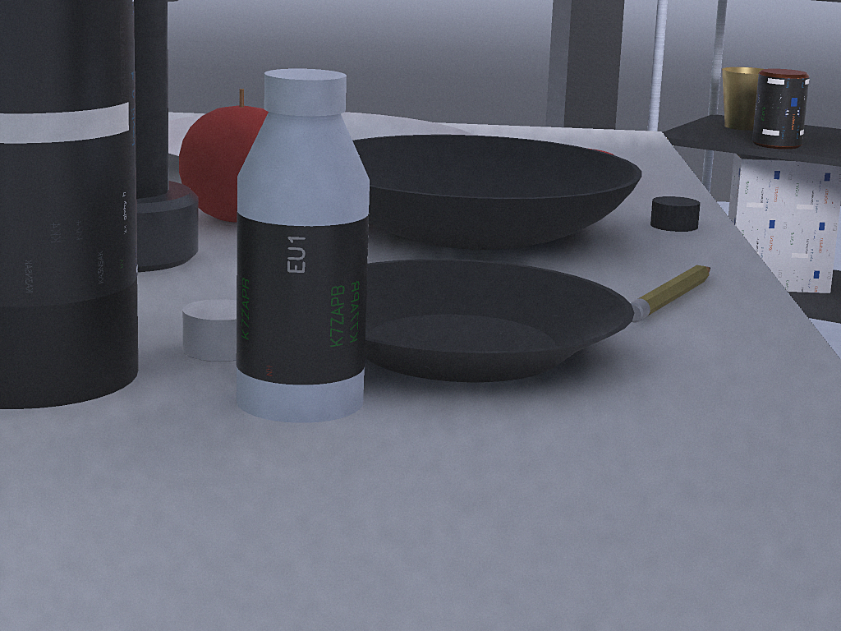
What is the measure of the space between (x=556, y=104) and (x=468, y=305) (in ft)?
5.148

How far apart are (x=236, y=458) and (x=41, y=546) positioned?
3.68 inches

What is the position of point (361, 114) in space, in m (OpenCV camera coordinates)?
(-0.044, -0.149, 1.184)

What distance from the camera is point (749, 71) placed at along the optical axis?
2556 mm

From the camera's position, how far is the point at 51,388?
1.975ft

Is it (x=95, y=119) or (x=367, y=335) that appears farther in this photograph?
(x=367, y=335)

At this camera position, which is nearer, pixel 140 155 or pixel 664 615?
pixel 664 615

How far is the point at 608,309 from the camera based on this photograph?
2.283 ft

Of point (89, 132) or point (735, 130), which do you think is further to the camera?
point (735, 130)

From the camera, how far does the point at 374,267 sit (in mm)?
740

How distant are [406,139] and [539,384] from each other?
1.163 ft

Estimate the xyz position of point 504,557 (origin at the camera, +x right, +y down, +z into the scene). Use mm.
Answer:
(26, 74, 490)

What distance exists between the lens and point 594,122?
6.982 ft

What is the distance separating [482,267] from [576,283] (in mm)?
49

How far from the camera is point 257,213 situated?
1.904 ft

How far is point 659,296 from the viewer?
0.760 metres

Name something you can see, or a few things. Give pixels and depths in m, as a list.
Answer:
- pencil [668, 292]: 0.770 m

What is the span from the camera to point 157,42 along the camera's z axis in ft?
2.573
